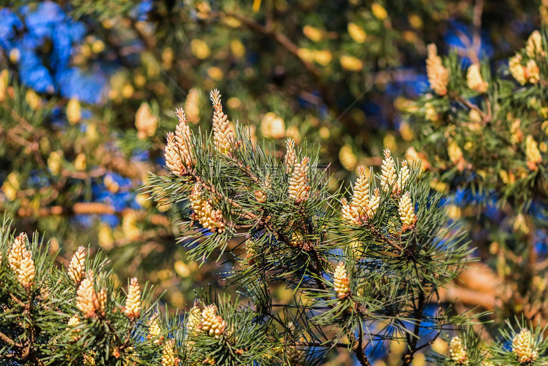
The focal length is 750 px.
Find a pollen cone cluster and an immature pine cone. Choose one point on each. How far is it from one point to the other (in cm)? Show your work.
Pollen cone cluster: pixel (180, 147), depth ≈ 48.4 cm
Immature pine cone: pixel (221, 126), depth ≈ 49.4 cm
Difference across the image ≈ 3.0 cm
Depth difference = 49.4 - 48.4 = 1.0 cm
Distance = √(difference across the image² + depth difference²) = √(3.0² + 1.0²) = 3.2 cm
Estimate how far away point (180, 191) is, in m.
0.503
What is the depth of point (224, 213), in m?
0.486
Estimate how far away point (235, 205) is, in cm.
49.6
